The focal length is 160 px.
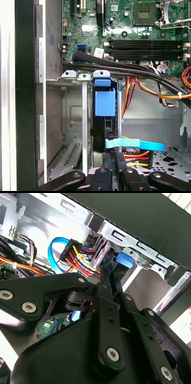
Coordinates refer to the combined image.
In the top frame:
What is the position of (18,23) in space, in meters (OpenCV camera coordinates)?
(-0.072, -0.068, 0.151)

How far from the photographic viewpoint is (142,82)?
12.54 inches

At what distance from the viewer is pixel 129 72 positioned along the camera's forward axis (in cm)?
23.8

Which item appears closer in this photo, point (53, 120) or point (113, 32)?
point (53, 120)

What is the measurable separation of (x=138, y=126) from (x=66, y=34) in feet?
0.763

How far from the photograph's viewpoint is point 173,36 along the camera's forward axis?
0.297 meters

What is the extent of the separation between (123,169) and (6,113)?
0.976 ft

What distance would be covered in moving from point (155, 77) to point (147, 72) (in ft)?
0.049

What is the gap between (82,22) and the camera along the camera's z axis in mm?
306

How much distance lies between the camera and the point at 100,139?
170mm

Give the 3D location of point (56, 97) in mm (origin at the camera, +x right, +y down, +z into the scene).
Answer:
(-70, 4, 284)

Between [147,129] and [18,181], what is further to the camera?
[147,129]

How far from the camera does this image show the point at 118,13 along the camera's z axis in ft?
0.994

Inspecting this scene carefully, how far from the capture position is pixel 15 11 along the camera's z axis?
0.152m

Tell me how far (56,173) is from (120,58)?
0.217 m

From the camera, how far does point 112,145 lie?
6.35 inches

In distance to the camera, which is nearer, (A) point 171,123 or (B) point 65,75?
(B) point 65,75
